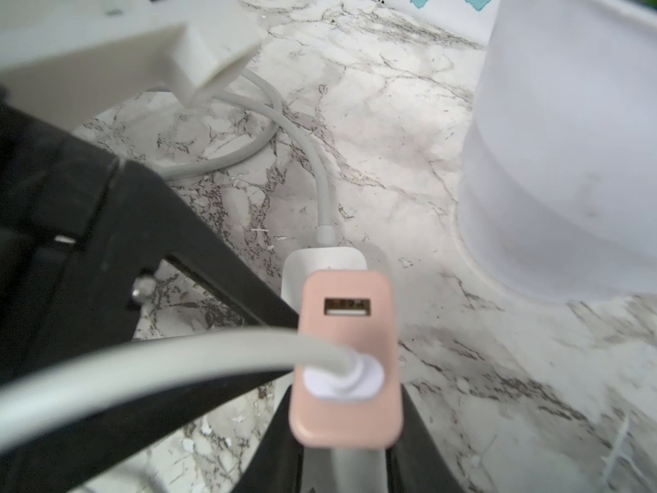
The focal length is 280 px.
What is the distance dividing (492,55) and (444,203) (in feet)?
0.295

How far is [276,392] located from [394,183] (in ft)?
0.447

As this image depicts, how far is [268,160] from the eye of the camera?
202 mm

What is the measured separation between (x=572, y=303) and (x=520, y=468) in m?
0.081

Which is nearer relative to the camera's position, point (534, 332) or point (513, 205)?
point (513, 205)

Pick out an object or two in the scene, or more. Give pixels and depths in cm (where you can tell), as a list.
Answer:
- pink charger (347, 342)
- white cable (155, 363)
- white flower pot (603, 149): 6.6 cm
- white power strip (322, 260)

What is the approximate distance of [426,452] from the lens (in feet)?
0.213

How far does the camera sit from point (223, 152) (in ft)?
0.682

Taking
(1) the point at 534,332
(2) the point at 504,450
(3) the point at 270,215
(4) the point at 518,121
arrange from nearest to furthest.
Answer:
(4) the point at 518,121, (2) the point at 504,450, (1) the point at 534,332, (3) the point at 270,215

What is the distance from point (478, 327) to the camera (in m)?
0.138

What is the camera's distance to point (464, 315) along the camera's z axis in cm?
14.1

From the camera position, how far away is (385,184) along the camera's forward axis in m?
0.186

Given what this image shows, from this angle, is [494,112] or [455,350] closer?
[494,112]

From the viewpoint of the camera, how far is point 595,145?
6.7cm

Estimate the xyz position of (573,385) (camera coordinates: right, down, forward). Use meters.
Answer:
(0.113, 0.059, 0.123)

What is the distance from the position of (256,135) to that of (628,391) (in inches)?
10.08

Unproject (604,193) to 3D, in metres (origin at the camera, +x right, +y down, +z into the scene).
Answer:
(0.075, -0.014, 0.072)

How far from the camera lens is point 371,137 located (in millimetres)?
209
